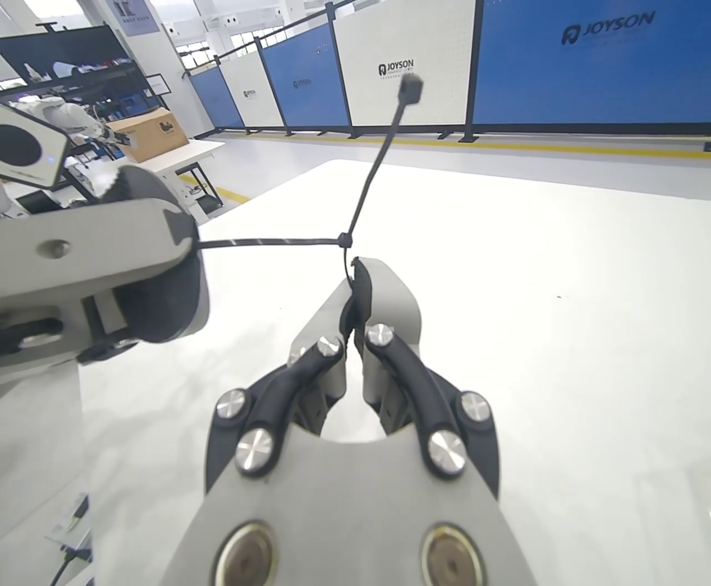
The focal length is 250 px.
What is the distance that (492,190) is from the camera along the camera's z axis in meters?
0.387

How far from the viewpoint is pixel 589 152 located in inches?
64.80

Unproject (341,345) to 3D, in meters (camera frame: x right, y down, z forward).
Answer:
(-0.011, 0.023, 0.081)

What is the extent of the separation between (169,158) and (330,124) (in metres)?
2.266

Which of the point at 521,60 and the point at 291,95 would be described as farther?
the point at 291,95

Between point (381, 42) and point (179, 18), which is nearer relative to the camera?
point (381, 42)

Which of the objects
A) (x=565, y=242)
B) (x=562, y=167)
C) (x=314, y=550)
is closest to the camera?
(x=314, y=550)

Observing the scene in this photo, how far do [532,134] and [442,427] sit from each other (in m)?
2.624

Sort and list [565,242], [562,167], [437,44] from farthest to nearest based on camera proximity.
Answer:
[437,44] > [562,167] > [565,242]

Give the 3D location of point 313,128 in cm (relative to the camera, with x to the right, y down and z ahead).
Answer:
(-81.4, -194.4, 327.7)

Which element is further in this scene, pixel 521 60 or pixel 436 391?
pixel 521 60

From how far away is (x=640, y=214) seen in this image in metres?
0.288

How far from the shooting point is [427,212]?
37.2 cm

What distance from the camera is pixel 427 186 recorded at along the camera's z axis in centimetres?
42.5

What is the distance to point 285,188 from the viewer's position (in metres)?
0.527

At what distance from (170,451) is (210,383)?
54 millimetres

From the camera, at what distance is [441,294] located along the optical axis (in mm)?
263

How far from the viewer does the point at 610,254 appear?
25.6cm

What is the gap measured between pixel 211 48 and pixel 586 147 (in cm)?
508.0

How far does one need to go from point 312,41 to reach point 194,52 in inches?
98.48

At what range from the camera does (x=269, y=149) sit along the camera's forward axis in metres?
3.038

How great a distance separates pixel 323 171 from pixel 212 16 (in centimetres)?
518.1

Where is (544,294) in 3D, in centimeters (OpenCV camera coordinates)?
(16.5, 1.9, 23.8)
